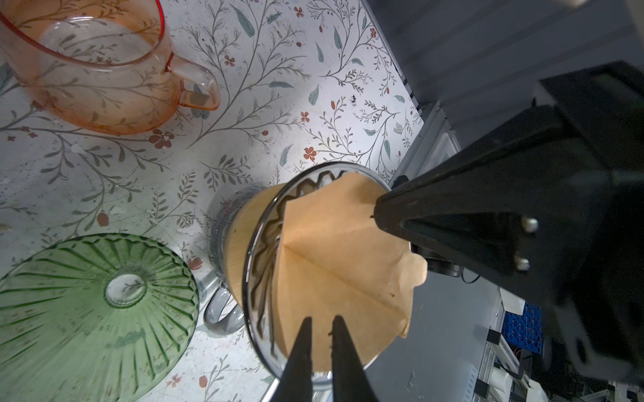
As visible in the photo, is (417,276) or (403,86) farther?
(403,86)

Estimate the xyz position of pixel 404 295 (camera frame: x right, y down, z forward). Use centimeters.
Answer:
(5.0, 5.4, 13.9)

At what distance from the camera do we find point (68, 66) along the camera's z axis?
123mm

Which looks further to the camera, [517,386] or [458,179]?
[517,386]

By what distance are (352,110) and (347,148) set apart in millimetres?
60

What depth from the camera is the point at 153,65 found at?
147 mm

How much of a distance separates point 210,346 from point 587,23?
0.609m

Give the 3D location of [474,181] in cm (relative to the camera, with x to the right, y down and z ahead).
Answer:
(5.9, -0.7, 8.7)

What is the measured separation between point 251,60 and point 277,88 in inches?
1.55

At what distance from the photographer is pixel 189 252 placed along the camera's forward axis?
221mm

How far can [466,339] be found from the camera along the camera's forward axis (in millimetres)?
515

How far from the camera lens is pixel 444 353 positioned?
461 millimetres

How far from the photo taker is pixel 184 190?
0.221m

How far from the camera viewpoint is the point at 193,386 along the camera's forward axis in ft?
0.716

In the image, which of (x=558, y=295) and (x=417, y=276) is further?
(x=417, y=276)

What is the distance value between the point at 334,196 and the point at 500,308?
765 mm

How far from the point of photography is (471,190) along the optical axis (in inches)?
3.37
